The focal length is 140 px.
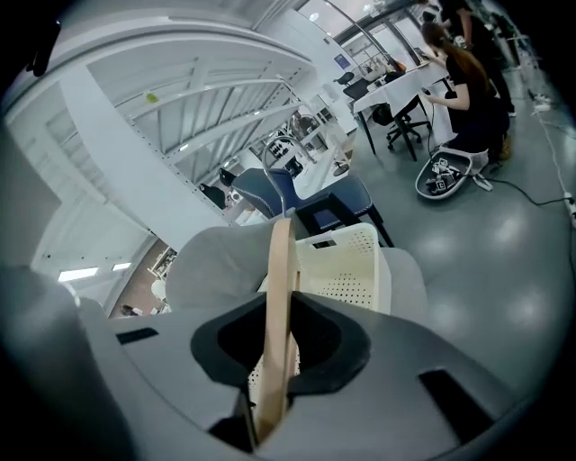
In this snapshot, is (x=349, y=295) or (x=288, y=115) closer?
(x=349, y=295)

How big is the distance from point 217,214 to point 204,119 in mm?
1174

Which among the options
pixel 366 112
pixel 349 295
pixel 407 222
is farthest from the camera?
pixel 366 112

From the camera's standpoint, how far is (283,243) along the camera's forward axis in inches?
3.75

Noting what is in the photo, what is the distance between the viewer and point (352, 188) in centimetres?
61.7

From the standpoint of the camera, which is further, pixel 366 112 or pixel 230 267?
pixel 366 112

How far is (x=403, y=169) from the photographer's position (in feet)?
3.254

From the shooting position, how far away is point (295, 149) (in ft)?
3.647

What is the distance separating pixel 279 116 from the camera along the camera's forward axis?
1325 millimetres

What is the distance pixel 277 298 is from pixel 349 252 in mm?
232

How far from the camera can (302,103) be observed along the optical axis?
143.0 cm

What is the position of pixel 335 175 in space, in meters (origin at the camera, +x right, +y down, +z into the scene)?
(0.943, -1.006, 2.474)

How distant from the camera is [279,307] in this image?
0.256ft

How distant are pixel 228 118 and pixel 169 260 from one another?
492.4cm

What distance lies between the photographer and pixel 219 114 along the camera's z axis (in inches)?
43.73

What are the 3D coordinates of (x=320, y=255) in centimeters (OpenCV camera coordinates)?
(8.2, 6.8, 31.8)

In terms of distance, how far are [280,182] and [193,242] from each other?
0.589m

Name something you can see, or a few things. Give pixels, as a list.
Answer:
- slim tan wooden hanger (281, 266)
